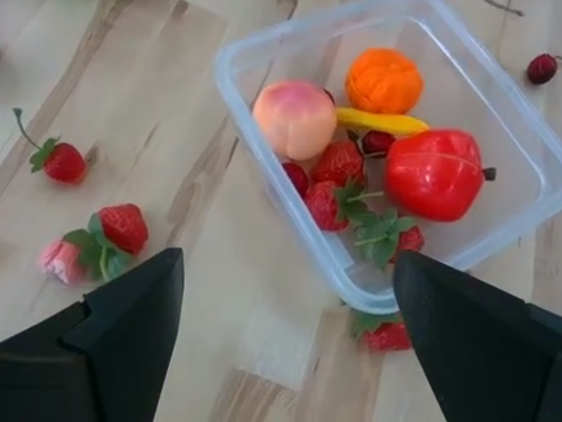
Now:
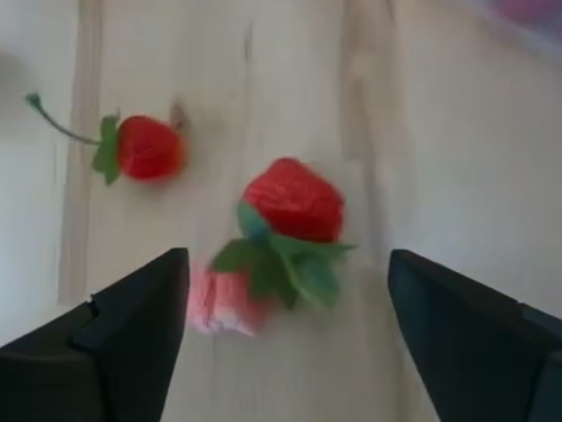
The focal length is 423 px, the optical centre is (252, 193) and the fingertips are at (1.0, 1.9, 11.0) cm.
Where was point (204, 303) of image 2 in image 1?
[50, 254]
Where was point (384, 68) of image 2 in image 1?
[210, 186]
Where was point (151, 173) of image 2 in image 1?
[60, 178]
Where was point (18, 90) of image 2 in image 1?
[6, 91]
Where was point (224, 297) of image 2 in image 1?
[62, 256]
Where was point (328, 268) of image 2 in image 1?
[122, 265]
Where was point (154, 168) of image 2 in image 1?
[63, 176]
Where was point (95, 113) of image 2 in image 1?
[45, 129]
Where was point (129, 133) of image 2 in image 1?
[59, 151]
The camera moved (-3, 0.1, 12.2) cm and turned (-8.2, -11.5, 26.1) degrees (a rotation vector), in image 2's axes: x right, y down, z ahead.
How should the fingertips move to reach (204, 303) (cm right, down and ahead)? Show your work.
Match in image 1: (50, 254)
Lens distortion: small
Corrected for the turn = (50, 254) rotated by (8.2, 11.5, -26.1) degrees = (176, 250)
Disparity in y = 250 - 303 = -53 px
Pixels from centre = 250 - 193 = 57 px
Depth = (focal length · move down - pixels from centre · move ahead) / disparity = (423 · 0.1 - 57 · 12.2) / (-53) = (42.3 - 695.4) / (-53) = -653.1 / (-53) = 12.3 cm
Right of the camera = (x - centre x) · depth / focal length = (204 - 252) · 12.3 / 423 = -1.4 cm
Down from the camera = (y - centre y) · depth / focal length = (303 - 193) · 12.3 / 423 = 3.2 cm
Offset = (right, down, depth) - fingertips = (-1.4, 3.2, 12.3) - (1.0, 1.9, 11.0) = (-2.4, 1.3, 1.3) cm
Between the fingers? maybe
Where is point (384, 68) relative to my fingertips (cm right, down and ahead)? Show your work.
Match in image 1: (210, 186)
Lens distortion: small
Corrected for the turn = (210, 186) rotated by (8.2, 11.5, -26.1) degrees = (280, 127)
Disparity in x = 280 - 384 = -104 px
Pixels from centre = 280 - 252 = 28 px
Depth = (focal length · move right - pixels from centre · move ahead) / disparity = (423 · (-3) - 28 · 12.2) / (-104) = (-1269 - 341.6) / (-104) = -1610.6 / (-104) = 15.5 cm
Right of the camera = (x - centre x) · depth / focal length = (384 - 252) · 15.5 / 423 = 4.8 cm
Down from the camera = (y - centre y) · depth / focal length = (68 - 193) · 15.5 / 423 = -4.6 cm
Offset = (right, down, depth) - fingertips = (4.8, -4.6, 15.5) - (1.0, 1.9, 11.0) = (3.8, -6.5, 4.5) cm
Between the fingers? no
